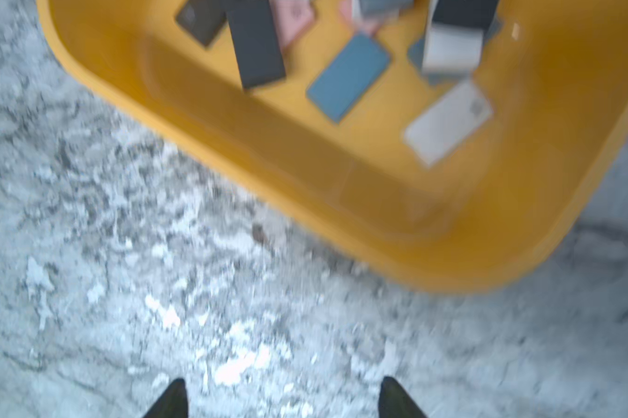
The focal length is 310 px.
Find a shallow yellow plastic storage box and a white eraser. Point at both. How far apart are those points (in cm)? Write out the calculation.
Shallow yellow plastic storage box: at (457, 225), depth ≈ 17.5 cm
White eraser: at (460, 113), depth ≈ 17.2 cm
Offset in the image plane ≈ 5.8 cm
Depth offset = 17.5 - 17.2 = 0.3 cm
Distance = √(offset in the image plane² + depth offset²) = √(5.8² + 0.3²) = 5.8 cm
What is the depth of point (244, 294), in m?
0.195
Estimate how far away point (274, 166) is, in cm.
19.1
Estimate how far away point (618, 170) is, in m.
0.175
